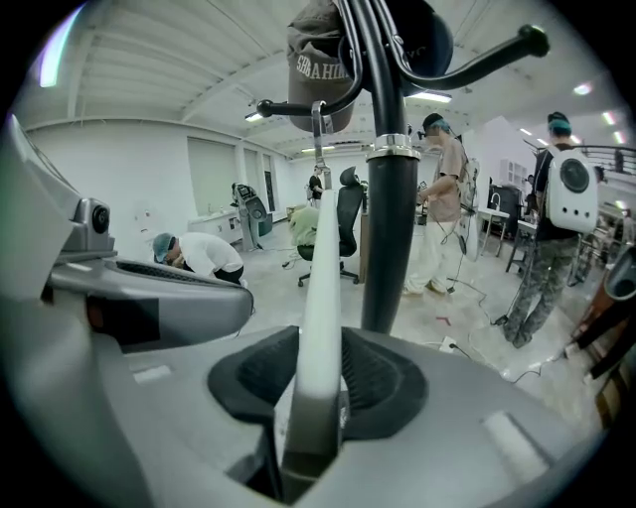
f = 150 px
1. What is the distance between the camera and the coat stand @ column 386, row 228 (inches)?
5.5 in from the camera.
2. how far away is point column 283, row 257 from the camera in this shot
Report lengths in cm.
Its depth is about 248.7 cm.
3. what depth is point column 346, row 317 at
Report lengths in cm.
Approximately 121.9 cm.
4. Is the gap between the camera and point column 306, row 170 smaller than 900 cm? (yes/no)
yes
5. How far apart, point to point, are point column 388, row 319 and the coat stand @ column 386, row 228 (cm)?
About 12.5 cm.
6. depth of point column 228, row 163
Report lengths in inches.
Approximately 122.8 in.
